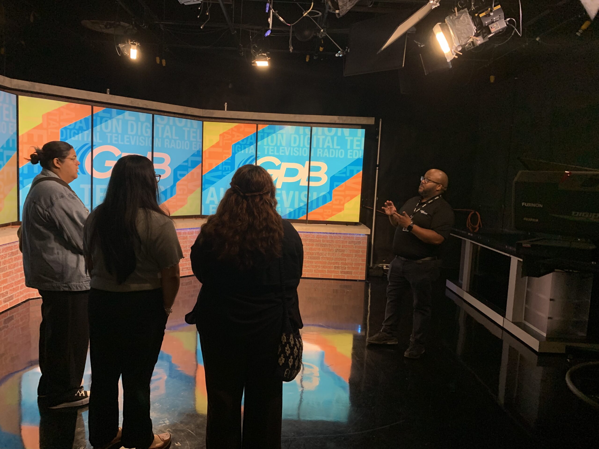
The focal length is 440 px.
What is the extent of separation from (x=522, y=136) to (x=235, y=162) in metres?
4.32

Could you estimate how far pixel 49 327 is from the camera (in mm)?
2660

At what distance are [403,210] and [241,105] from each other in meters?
4.45

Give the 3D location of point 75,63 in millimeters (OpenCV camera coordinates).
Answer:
(-3204, -2306, 6238)

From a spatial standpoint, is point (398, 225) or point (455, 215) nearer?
point (398, 225)

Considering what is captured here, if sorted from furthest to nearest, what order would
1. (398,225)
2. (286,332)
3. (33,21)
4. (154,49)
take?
(154,49) → (33,21) → (398,225) → (286,332)

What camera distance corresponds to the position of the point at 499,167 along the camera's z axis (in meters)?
6.75

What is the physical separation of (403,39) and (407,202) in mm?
1690

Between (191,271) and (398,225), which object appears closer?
(398,225)

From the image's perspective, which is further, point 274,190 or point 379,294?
point 379,294

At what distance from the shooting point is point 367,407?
3012 mm

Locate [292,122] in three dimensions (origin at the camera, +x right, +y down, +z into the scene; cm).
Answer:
(-11, -164, 704)

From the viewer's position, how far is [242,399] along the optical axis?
3.13 metres

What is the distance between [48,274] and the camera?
261 centimetres

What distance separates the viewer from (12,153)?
16.4ft

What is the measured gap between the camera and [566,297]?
4.03 m

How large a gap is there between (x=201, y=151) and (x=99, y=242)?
5.07m

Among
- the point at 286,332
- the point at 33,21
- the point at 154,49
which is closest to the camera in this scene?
the point at 286,332

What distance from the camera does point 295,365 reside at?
74.0 inches

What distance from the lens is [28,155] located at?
204 inches

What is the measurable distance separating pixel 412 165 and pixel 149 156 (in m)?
4.27

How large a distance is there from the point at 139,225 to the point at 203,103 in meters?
5.89

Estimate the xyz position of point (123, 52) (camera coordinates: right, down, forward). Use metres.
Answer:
(-2.46, -2.41, 6.09)
